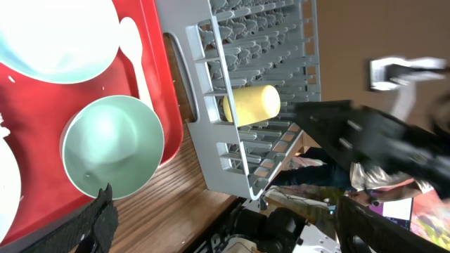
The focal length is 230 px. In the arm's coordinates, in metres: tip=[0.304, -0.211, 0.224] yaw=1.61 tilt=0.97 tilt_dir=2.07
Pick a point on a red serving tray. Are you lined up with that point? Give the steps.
Red serving tray: pixel (39, 104)
Spot straight below the gripper: (58, 150)
Error right in the picture ≈ -0.005 m
Error up in the picture ≈ 0.044 m
Picture right, in the arm's axes = (cos(yaw), sin(yaw)) = (cos(1.61), sin(1.61)) = (-0.039, 0.999)
Picture up, in the arm's axes = (-sin(yaw), cos(yaw)) = (-0.999, -0.039)
Move = error right · picture right + error up · picture up = -0.005 · (-0.039, 0.999) + 0.044 · (-0.999, -0.039) = (-0.044, -0.007) m
Target = tip + move = (0.304, -0.211) + (-0.044, -0.007) = (0.260, -0.218) m
Distance to move = √((-0.044)² + (-0.007)²) = 0.045 m
Lined up (within 0.02 m)? 0.045 ≥ 0.02, so no
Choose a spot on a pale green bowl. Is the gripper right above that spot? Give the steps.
Pale green bowl: pixel (111, 145)
Spot straight below the gripper: (58, 150)
Error right in the picture ≈ 0.068 m
Error up in the picture ≈ -0.007 m, after correcting for the viewing angle (in raw pixels, the point is above the landing spot)
Picture right, in the arm's axes = (cos(yaw), sin(yaw)) = (cos(1.61), sin(1.61)) = (-0.039, 0.999)
Picture up, in the arm's axes = (-sin(yaw), cos(yaw)) = (-0.999, -0.039)
Move = error right · picture right + error up · picture up = 0.068 · (-0.039, 0.999) + (-0.007) · (-0.999, -0.039) = (0.004, 0.068) m
Target = tip + move = (0.304, -0.211) + (0.004, 0.068) = (0.308, -0.143) m
Distance to move = √(0.004² + 0.068²) = 0.068 m
Lined up (within 0.02 m)? 0.068 ≥ 0.02, so no
